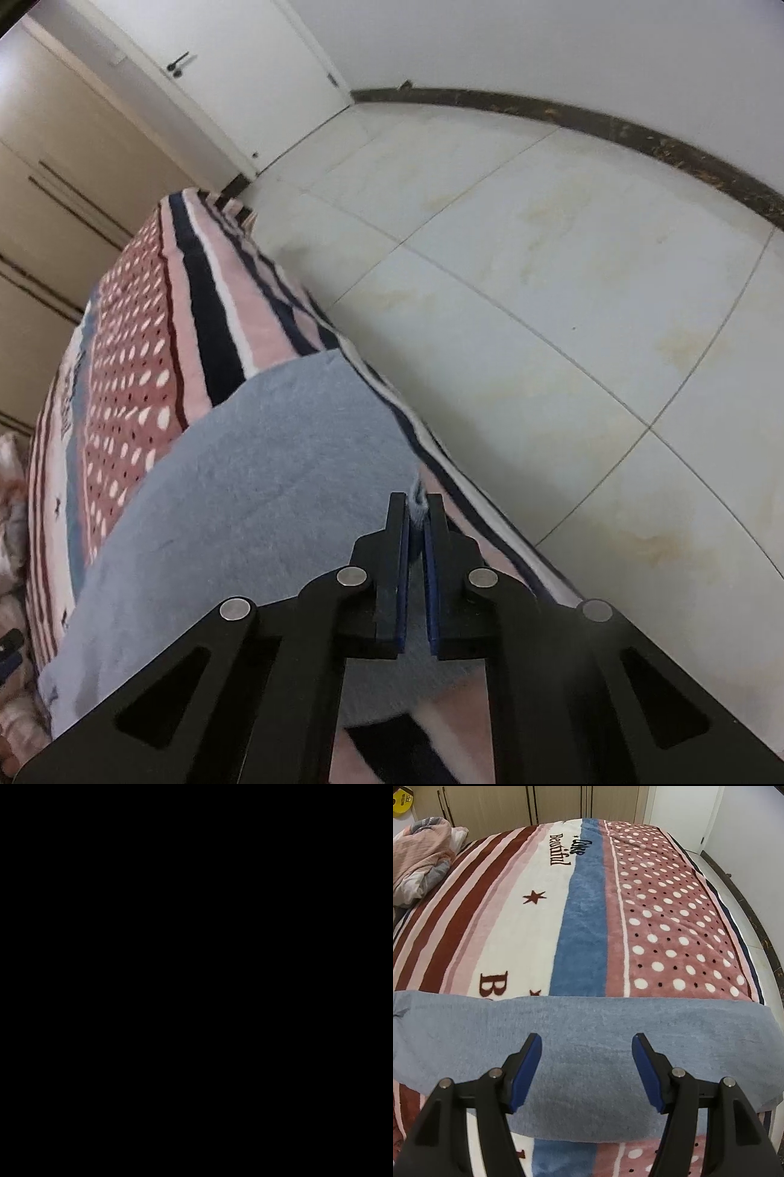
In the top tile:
**Question:** Need the camera-distance difference: the spot at pixel (x=583, y=368) minus the spot at pixel (x=185, y=452).
**Answer:** 0.416 m

**Question:** Relative to the camera, is the spot at pixel (x=472, y=428) nearer than the spot at pixel (x=567, y=440)? Write 1 for yes and 0 for no.
**Answer:** 0

**Question:** I need to know if the floor seen at (x=599, y=301) is closer than 0.9 m to the camera. Write 1 for yes and 0 for no.
**Answer:** 1

**Question:** So which is further, the spot at pixel (x=595, y=502) or the spot at pixel (x=653, y=206)?
**Answer:** the spot at pixel (x=653, y=206)

